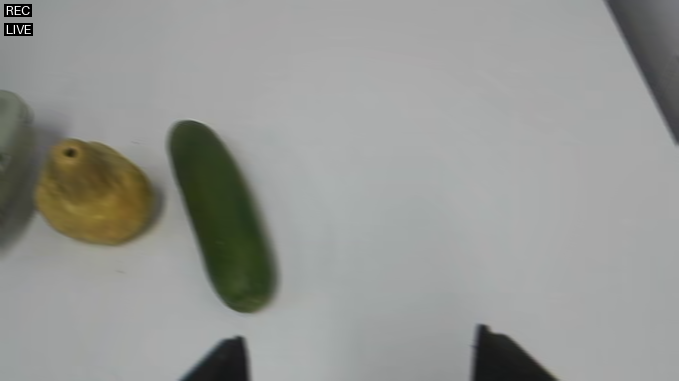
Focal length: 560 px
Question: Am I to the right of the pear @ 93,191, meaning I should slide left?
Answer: Yep.

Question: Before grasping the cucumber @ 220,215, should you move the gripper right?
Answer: Nope.

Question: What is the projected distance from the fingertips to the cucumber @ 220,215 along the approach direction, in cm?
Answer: The along-axis distance from the fingertips to the cucumber @ 220,215 works out to 24.8 cm.

